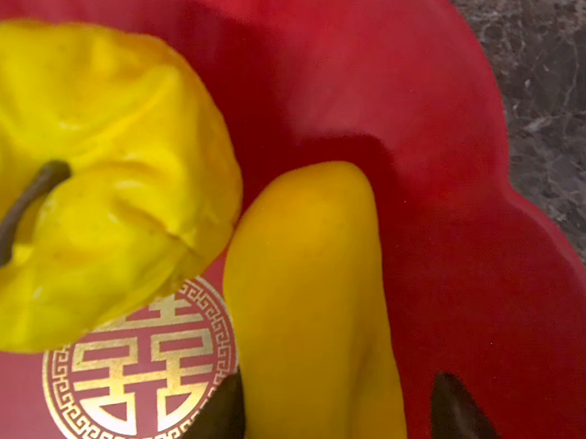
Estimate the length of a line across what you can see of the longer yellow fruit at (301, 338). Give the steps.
Physical size ≈ 4.0 cm
Edges: (237, 346), (389, 329)
Size in the image = √((389 - 237)² + (346 - 329)²) = 153 px
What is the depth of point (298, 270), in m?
0.086
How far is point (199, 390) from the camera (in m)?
0.126
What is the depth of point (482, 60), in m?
0.099
